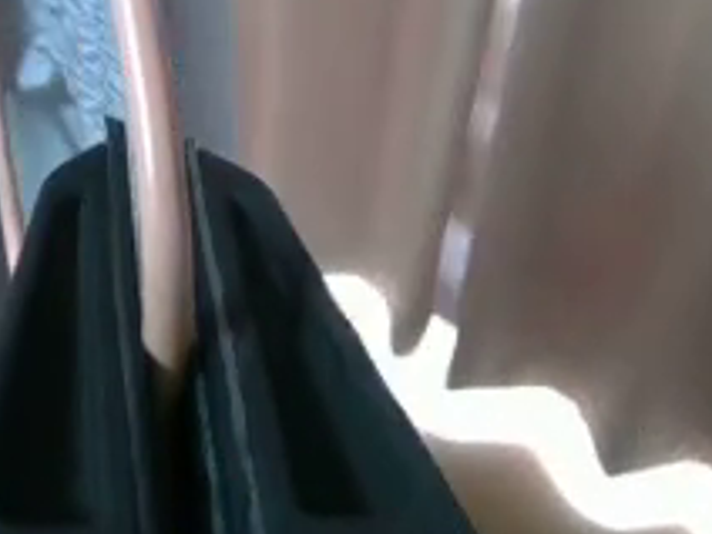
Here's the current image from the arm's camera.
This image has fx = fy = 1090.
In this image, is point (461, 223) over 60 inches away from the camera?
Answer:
no
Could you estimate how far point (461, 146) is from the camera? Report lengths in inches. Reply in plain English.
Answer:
Close to 40.4 inches.
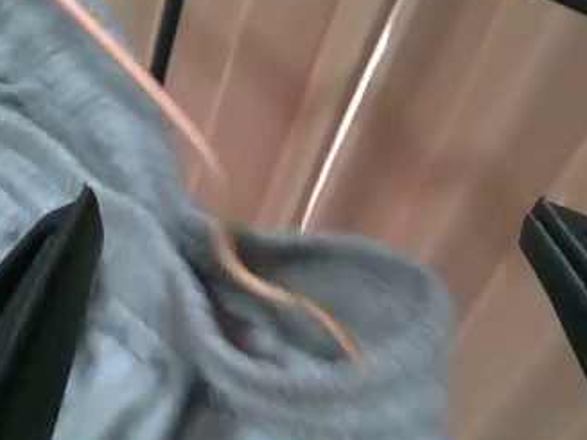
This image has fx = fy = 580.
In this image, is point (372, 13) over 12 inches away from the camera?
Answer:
yes
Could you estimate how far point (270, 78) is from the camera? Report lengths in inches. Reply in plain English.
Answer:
Close to 31.3 inches.
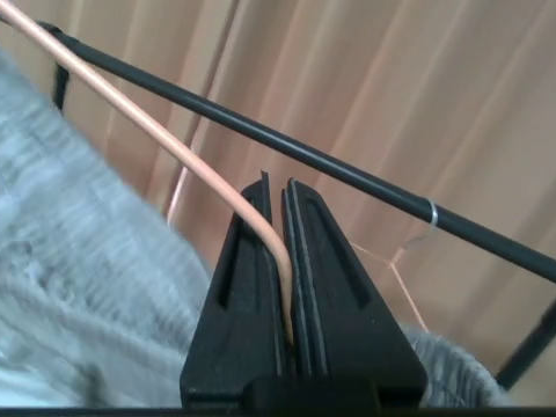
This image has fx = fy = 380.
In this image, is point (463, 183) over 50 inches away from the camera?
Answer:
no
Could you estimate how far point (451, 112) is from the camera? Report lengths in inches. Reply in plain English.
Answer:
Close to 24.0 inches.
